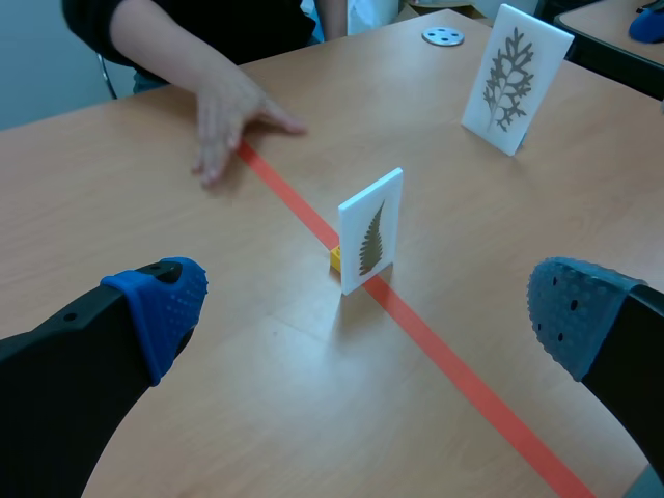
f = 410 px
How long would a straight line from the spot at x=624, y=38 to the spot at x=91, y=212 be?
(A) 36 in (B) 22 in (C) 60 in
A

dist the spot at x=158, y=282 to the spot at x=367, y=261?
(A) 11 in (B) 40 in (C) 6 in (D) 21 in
A

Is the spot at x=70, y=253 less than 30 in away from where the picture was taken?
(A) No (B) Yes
B

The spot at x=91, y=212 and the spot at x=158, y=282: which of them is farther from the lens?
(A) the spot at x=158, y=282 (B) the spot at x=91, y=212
B

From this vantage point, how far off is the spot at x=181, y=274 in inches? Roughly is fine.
4 in

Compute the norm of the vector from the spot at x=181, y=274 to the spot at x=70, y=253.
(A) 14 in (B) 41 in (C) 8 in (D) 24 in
A

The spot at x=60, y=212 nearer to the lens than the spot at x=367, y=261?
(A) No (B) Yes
A

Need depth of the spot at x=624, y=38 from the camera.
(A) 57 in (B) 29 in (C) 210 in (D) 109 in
B

